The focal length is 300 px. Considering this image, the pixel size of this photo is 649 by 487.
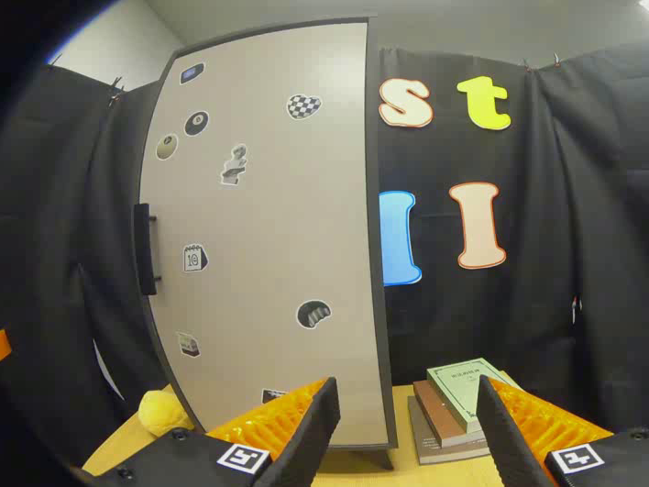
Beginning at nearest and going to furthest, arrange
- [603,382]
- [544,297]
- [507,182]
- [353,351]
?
1. [353,351]
2. [603,382]
3. [544,297]
4. [507,182]

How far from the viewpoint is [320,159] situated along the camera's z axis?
1.213 ft

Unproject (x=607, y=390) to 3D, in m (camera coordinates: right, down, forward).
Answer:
(0.797, 0.503, 0.446)

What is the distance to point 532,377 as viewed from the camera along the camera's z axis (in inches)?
29.49

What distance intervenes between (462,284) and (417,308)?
0.199 meters

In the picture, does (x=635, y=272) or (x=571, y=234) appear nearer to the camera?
(x=635, y=272)

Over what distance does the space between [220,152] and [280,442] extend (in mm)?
404

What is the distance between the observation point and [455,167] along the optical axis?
973 millimetres

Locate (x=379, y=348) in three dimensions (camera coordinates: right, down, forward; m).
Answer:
(0.070, 0.166, 0.376)

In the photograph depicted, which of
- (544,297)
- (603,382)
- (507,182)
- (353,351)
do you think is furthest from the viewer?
(507,182)

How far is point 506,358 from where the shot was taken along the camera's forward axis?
2.892 feet

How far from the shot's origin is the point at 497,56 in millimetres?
932

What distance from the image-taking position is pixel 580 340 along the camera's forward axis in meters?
0.591

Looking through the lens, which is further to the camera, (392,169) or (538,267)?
(392,169)

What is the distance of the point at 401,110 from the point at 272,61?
2.497 ft

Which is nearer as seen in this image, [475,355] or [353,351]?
[353,351]

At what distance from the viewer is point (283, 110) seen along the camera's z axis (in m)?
0.374

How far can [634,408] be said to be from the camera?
1.072 ft

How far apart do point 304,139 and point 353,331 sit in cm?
29.8

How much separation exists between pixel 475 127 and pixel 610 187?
0.582 m

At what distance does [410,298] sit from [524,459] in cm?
100.7

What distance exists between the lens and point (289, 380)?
400 millimetres

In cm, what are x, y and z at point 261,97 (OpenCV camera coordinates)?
(-10.8, -23.9, 37.8)
